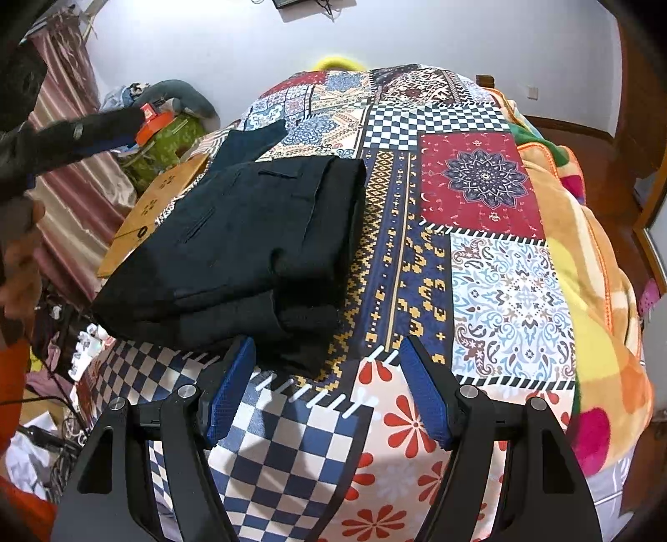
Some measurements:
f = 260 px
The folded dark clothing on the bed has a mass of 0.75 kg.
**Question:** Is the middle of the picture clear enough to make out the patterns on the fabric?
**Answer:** Yes, the patterns are well lit and easy to make out.

**Question:** Distance between the brown cardboard folder near (154, 209) and the patchwork bedspread near (480, 184) please
(in centimeters) No need to be exact.
**Answer:** The Euclidean distance from the brown cardboard folder near (154, 209) to the patchwork bedspread near (480, 184) measures 87 cm.

**Question:** The patchwork bedspread near (480, 184) or point (114, 178): which one is nearer the camera?
**Answer:** Comparing the patchwork bedspread near (480, 184) with point (114, 178), the nearer to the camera is the patchwork bedspread near (480, 184).

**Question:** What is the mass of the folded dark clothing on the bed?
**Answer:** 0.75 kg

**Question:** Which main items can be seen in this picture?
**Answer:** There are folded dark clothes, a patterned bed cover, a colourful blanket, a curtain, a flat brown cardboard item and a black gripper with blue pads.

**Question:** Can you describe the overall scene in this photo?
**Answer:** A bed with a colourful patchwork-patterned cover has folded dark clothing lying on it, with black gripper jaws with blue pads in the foreground. A striped blanket hangs along the right side, and a curtain and a pile of belongings are on the left. A pale wall is behind the bed, and a wooden floor shows on the right.

**Question:** What depth would a depth sensor at the camera report for the brown cardboard folder near (154, 209)? (in centimeters) No need to be exact.
**Answer:** Judging by eye, the brown cardboard folder near (154, 209) is 69 cm from the camera.

